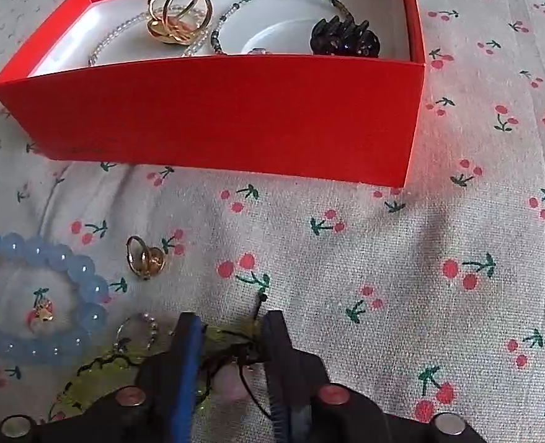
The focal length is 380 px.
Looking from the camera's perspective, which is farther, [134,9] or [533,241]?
[134,9]

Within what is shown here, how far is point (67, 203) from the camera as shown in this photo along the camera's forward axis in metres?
0.162

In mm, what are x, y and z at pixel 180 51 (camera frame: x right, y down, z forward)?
(-37, -71, 145)

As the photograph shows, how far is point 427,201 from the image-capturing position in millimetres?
130

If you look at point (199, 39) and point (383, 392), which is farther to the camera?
point (199, 39)

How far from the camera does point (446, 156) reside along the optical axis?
13.7cm

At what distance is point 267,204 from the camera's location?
0.142 meters

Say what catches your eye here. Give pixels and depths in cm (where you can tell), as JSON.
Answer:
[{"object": "tiny red charm", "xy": [42, 314], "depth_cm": 13.6}, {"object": "small gold ring", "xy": [143, 257]}, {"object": "red box", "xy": [230, 118], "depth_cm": 12.5}, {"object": "yellow-green bracelet", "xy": [101, 370]}, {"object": "small silver ring", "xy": [138, 326]}, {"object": "blue bead bracelet", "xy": [82, 274]}]

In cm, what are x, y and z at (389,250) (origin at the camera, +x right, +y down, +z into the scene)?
(4.0, 1.0, 12.6)

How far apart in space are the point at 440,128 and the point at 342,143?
0.053 metres

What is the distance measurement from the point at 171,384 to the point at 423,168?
0.114 m

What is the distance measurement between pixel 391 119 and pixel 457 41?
10.5 cm

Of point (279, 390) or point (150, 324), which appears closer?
point (279, 390)

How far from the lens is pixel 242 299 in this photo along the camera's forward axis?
0.418ft

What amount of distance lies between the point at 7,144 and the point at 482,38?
0.918 feet

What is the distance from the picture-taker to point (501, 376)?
0.097 meters

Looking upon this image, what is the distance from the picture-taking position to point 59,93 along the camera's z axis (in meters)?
0.129

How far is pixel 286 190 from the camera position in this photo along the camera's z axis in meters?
0.143
